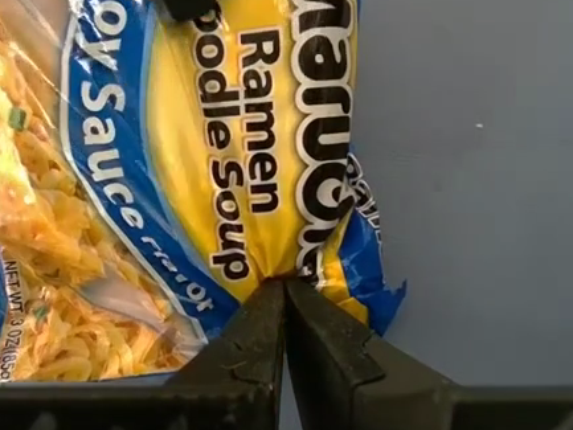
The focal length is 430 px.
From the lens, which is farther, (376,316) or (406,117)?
(406,117)

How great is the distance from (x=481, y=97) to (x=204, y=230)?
81 millimetres

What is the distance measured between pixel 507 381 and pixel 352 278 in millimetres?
44

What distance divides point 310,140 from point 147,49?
0.040 meters

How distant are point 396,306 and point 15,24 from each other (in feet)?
0.355

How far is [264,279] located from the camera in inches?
3.84

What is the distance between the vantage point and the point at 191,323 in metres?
0.098

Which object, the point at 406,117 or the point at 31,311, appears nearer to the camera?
the point at 31,311

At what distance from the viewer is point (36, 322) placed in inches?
3.87

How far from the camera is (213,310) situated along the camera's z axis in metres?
0.097

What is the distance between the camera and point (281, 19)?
8.9 centimetres

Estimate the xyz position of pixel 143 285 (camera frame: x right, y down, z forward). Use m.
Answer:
(-0.033, 0.016, 0.097)

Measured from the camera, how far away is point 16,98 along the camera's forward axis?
0.092 metres

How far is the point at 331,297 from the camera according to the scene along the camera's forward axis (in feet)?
0.316

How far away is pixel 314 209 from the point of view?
3.69 inches

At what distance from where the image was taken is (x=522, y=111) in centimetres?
11.6

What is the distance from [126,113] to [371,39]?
74 millimetres

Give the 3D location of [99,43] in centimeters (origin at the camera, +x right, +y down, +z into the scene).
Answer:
(-4.0, -3.7, 9.0)

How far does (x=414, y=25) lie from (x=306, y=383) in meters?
0.101

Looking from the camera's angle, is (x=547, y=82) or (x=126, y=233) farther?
(x=547, y=82)

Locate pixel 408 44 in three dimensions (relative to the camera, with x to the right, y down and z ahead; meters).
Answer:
(0.034, -0.048, 0.124)
